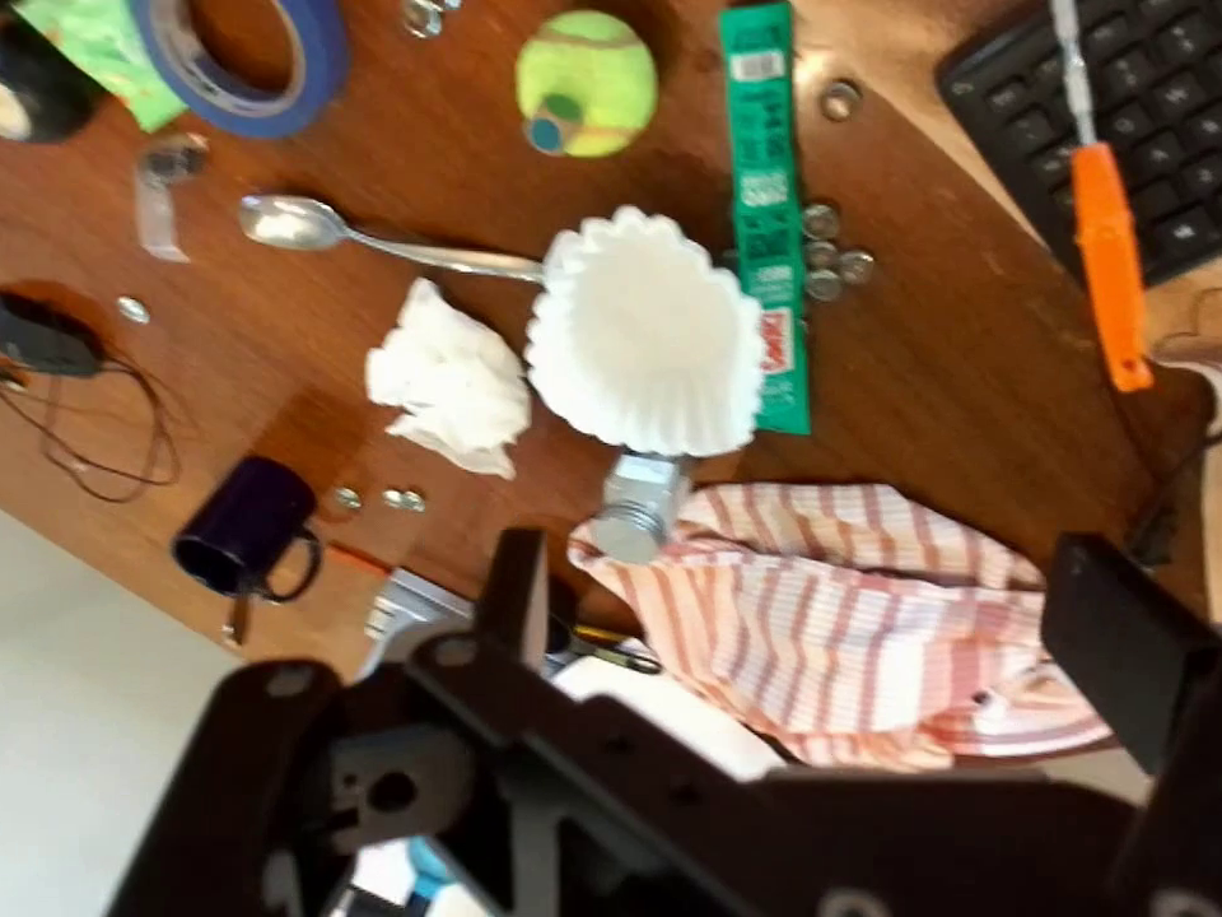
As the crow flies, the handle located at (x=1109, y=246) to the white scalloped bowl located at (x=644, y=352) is 27.8 centimetres.
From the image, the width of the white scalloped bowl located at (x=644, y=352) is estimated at 12.6 centimetres.
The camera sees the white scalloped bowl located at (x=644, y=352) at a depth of 57.7 centimetres.
